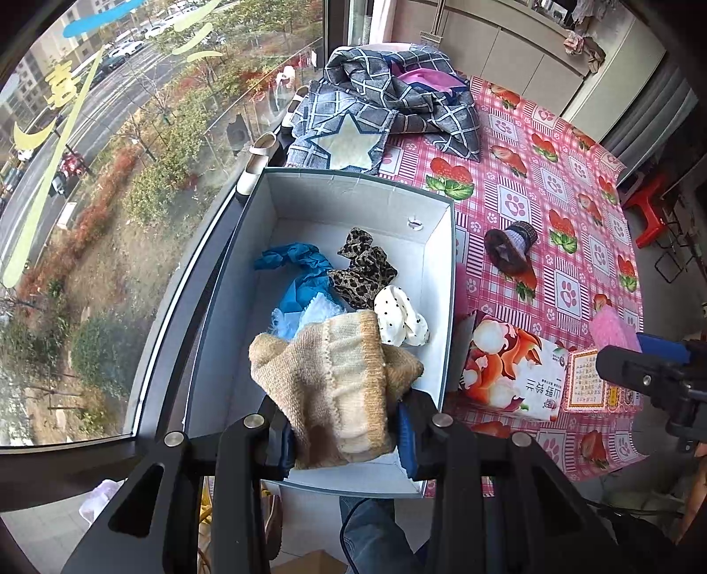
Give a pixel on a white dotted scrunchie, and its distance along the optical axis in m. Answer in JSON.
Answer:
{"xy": [400, 320], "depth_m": 0.233}

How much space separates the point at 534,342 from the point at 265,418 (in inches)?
11.48

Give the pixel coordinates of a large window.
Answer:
(111, 175)

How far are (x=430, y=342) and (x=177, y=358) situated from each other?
0.678 meters

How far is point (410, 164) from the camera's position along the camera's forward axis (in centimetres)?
38.1

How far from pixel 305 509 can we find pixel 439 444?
33.09 inches

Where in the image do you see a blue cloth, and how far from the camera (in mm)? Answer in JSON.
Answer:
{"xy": [315, 284], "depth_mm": 286}

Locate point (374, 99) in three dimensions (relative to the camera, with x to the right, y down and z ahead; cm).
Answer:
(4.6, -34.1, 36.3)

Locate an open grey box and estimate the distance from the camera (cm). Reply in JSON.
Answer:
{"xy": [441, 266], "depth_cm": 26.3}

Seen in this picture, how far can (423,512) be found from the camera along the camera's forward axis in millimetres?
642

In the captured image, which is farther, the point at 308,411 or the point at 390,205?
the point at 390,205

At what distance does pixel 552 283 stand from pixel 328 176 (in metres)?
0.370

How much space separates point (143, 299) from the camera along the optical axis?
85.7 cm

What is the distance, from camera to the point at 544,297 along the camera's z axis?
0.334m

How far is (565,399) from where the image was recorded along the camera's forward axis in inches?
9.14

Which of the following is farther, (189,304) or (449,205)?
(189,304)

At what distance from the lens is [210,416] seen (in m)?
0.221

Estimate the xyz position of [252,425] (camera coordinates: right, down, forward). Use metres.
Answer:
(-0.029, 0.038, 0.074)

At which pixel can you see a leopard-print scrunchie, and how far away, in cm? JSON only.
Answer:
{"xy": [364, 269], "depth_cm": 27.0}

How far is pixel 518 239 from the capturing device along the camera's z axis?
0.304 m

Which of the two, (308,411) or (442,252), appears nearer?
(308,411)

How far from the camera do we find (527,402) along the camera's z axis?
0.228 metres
